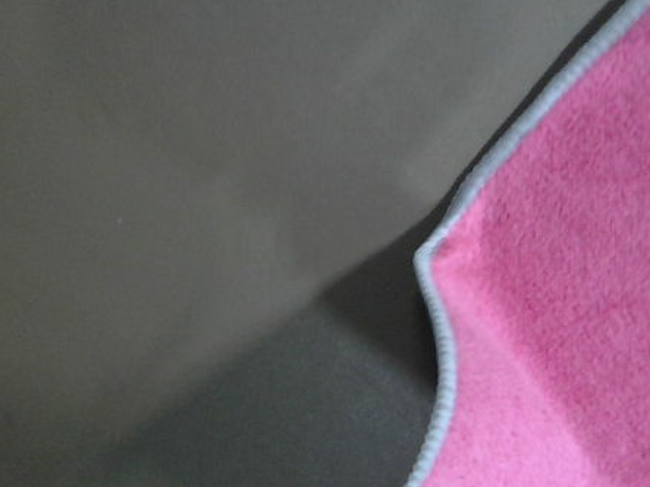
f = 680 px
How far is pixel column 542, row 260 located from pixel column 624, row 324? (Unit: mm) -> The vector from pixel column 542, row 260 to pixel column 624, row 324 has a length of 38 millimeters.
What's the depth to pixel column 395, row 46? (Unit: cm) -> The distance from the camera to pixel column 395, row 46 is 21.6 centimeters.
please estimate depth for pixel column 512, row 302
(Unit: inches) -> The range from the camera to pixel column 512, row 302 is 9.3 inches.
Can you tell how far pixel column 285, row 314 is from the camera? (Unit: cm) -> Pixel column 285, row 314 sits 23.6 centimeters from the camera.
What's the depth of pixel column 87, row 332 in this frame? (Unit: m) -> The z-distance from the camera to pixel column 87, row 332 is 0.236 meters.
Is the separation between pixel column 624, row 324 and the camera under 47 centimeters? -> Yes
